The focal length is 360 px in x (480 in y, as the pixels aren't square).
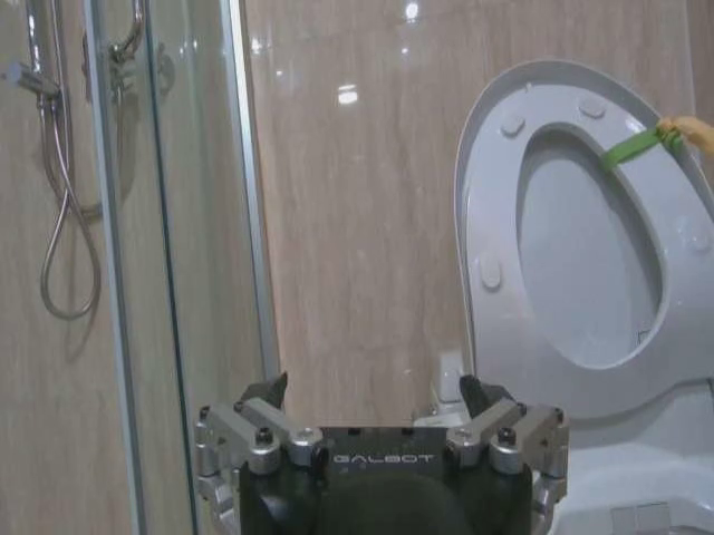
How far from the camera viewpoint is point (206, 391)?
595 millimetres

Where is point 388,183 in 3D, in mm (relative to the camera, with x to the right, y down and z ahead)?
(78, -170, 903)

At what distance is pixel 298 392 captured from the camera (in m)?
0.892

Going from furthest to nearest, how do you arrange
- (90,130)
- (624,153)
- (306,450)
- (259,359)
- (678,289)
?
(90,130), (259,359), (624,153), (678,289), (306,450)

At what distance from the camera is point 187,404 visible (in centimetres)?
50.6

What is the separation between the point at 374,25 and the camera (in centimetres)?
89.2

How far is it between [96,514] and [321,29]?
42.71 inches

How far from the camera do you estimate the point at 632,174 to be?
563mm

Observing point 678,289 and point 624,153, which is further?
point 624,153

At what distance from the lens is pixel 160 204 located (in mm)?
530

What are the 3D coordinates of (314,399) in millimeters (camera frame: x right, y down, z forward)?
(-107, 232, 887)

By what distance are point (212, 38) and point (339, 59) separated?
0.297 meters

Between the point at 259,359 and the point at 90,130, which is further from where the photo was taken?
the point at 90,130

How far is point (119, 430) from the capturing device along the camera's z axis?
3.024 feet

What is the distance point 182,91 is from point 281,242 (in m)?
0.361

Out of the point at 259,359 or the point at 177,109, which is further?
the point at 259,359

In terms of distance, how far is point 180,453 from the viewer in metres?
0.477

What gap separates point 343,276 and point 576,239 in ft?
1.662

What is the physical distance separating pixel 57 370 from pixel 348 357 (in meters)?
0.753

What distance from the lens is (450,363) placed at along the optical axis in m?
0.736

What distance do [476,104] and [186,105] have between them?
0.513m

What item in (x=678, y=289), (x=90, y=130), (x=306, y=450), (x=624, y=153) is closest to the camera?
(x=306, y=450)

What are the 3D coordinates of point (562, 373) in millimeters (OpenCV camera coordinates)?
(298, 109, 518)
